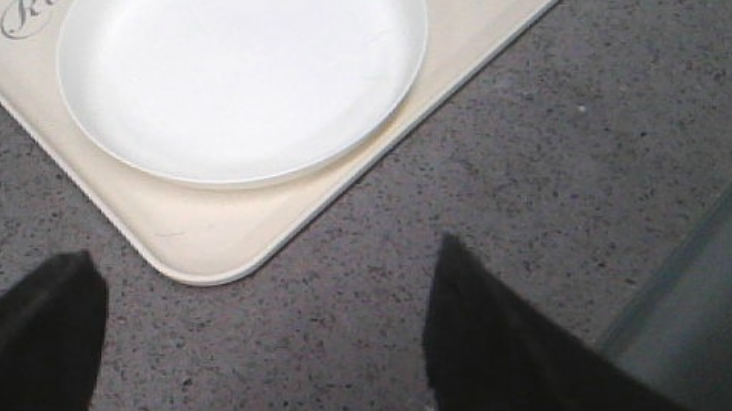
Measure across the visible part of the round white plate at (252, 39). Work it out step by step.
Real size ≈ 18.1 cm
Opposite edges: (59, 72), (427, 20)
Apparent size = √((427 − 59)² + (72 − 20)²) = 372 px
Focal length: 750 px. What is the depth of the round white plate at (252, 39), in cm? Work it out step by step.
Depth = focal length × real size ÷ apparent size = 750 × 18.1 ÷ 372 = 36.5 cm
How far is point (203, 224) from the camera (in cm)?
33.1
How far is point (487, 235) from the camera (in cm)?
31.3
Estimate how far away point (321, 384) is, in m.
0.29
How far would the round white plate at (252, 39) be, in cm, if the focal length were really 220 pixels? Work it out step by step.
Depth = focal length × real size ÷ apparent size = 220 × 18.1 ÷ 372 = 10.7 cm
